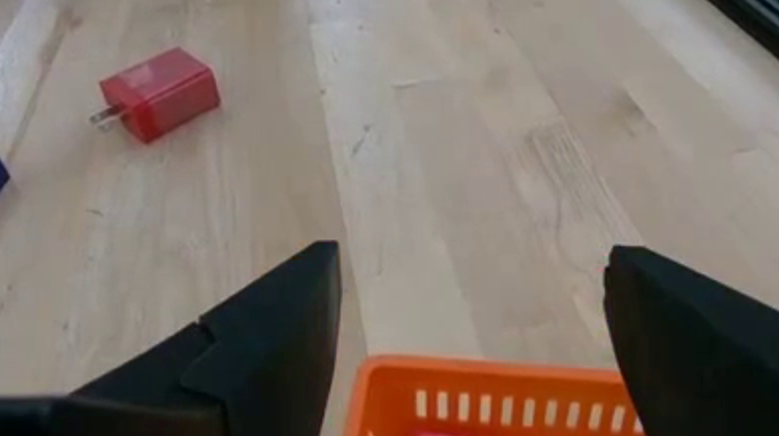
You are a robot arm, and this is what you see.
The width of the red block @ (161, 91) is 6cm.
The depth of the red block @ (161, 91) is 39cm.
